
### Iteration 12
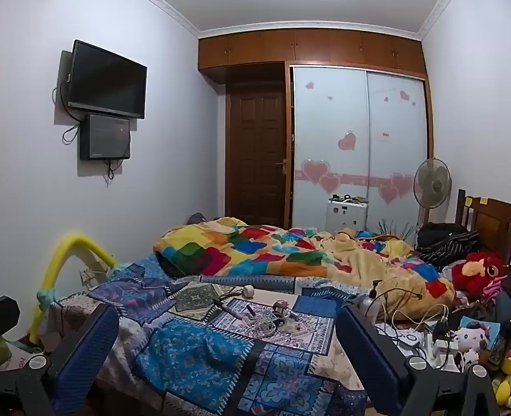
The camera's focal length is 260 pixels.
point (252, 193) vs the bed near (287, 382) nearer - the bed near (287, 382)

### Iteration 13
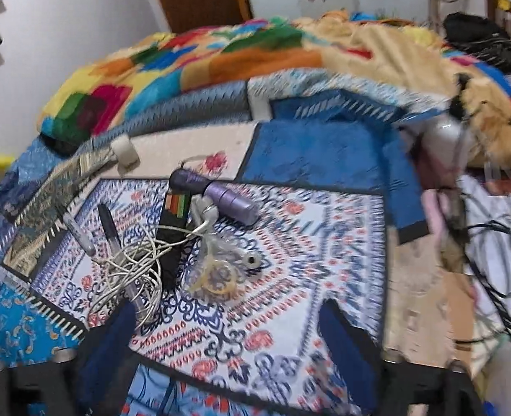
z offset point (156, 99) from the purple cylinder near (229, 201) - 0.21 m
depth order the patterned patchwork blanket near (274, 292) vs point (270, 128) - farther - point (270, 128)
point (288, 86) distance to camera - 0.33 m
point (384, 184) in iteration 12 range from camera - 2.34 m
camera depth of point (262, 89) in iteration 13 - 0.34 m
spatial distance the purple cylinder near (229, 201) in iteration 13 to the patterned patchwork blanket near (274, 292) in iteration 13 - 0.08 m
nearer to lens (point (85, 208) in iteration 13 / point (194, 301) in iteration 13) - point (194, 301) in iteration 13
